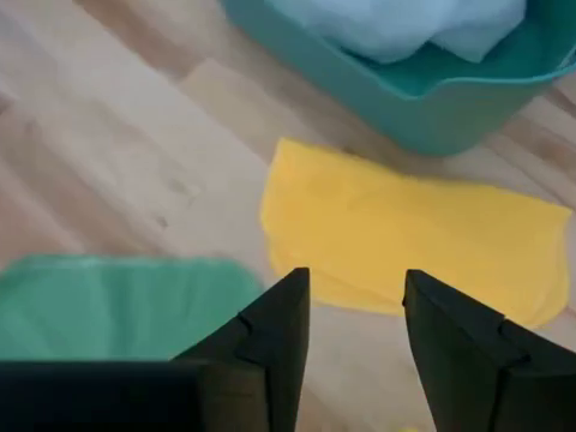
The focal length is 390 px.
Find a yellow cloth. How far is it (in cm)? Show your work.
Location: (363, 222)
Opposite edges: (262, 211), (567, 281)
Size in the image = sqrt((567 - 262)**2 + (281 - 211)**2) = 313 px
Actual size ~ 22.0 cm
Depth = focal length * actual size / size in the image = 390 * 22.0 / 313 = 27.4 cm
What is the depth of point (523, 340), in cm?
6.6
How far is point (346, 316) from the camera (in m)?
0.262
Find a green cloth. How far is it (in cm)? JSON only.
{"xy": [66, 307], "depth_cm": 25.5}
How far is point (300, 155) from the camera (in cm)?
29.0
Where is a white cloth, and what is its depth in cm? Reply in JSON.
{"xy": [382, 29], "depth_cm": 26.6}
